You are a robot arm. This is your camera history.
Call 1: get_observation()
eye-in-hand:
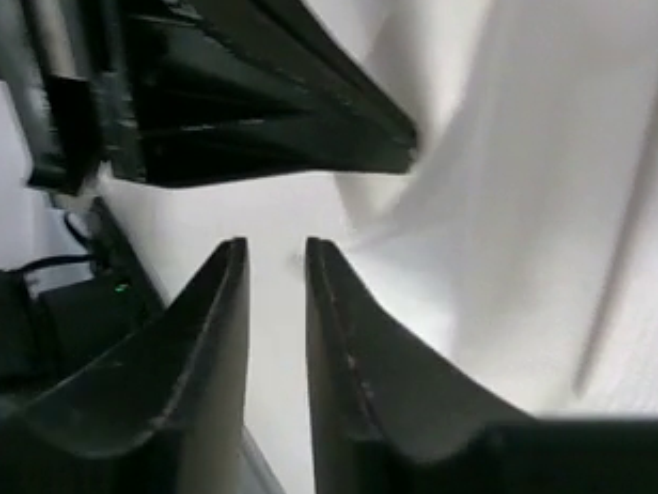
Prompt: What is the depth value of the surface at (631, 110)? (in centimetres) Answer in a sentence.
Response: I'd say 19.9 centimeters.

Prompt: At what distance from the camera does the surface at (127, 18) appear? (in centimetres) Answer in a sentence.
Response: It's roughly 18.6 centimeters from the lens.

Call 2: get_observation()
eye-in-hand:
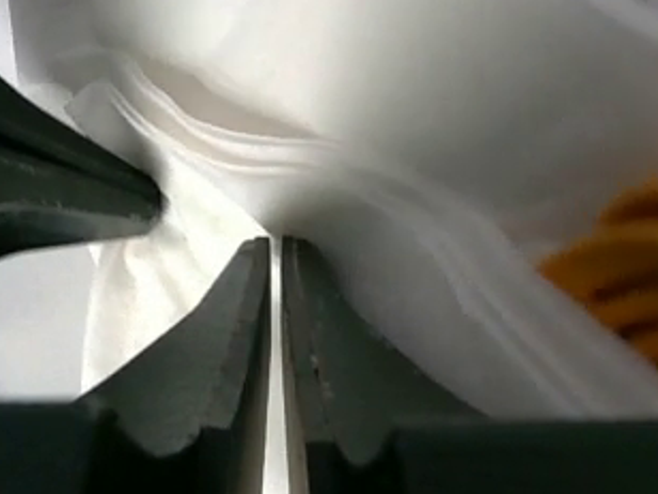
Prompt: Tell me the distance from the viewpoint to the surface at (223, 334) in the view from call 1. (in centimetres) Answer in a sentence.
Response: The camera is 10.0 centimeters from the surface at (223, 334) in the view from call 1.

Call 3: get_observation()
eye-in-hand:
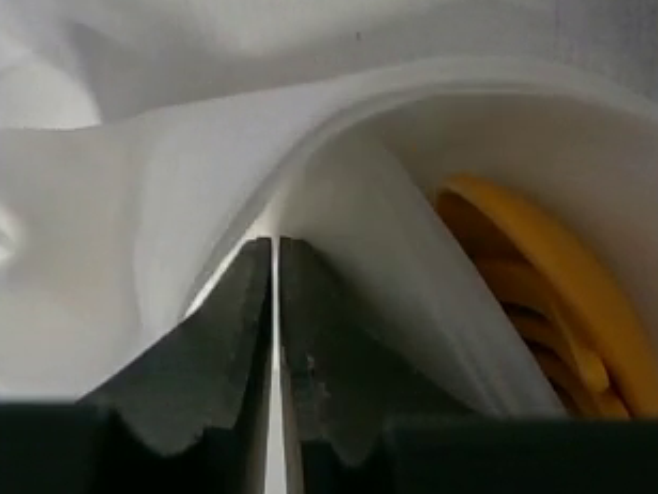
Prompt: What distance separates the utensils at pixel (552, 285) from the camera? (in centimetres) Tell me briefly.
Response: Close to 11.5 centimeters.

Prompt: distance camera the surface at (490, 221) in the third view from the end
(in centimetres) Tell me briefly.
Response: Somewhere near 23.8 centimeters.

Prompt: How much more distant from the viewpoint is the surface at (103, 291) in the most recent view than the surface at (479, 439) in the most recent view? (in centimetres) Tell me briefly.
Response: Roughly 16.3 centimeters.

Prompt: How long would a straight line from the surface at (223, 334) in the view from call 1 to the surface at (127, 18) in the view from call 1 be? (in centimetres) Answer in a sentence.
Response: It's about 11.2 centimeters.

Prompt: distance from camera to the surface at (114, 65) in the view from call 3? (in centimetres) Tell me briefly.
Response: Roughly 21.4 centimeters from the viewpoint.

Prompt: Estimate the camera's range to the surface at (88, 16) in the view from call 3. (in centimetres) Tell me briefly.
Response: About 21.0 centimeters from the camera.

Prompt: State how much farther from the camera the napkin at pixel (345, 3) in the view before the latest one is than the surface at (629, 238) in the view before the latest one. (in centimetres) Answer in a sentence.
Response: It's 2.1 centimeters deeper.

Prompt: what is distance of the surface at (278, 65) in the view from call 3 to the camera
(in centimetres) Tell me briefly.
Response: Maybe 14.8 centimeters.

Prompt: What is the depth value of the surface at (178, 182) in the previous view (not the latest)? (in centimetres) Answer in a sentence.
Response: It's 17.3 centimeters away.

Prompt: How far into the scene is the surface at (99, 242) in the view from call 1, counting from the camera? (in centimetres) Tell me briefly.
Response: 58.4 centimeters or so.

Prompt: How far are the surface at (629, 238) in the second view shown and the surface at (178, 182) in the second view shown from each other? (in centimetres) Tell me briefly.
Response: 10.0 centimeters or so.

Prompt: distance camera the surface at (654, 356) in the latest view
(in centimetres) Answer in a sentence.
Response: It's about 11.7 centimeters away.

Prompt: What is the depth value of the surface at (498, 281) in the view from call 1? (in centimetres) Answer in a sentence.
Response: The camera is 24.6 centimeters from the surface at (498, 281) in the view from call 1.

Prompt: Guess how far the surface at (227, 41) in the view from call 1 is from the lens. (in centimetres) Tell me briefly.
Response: About 19.6 centimeters from the camera.

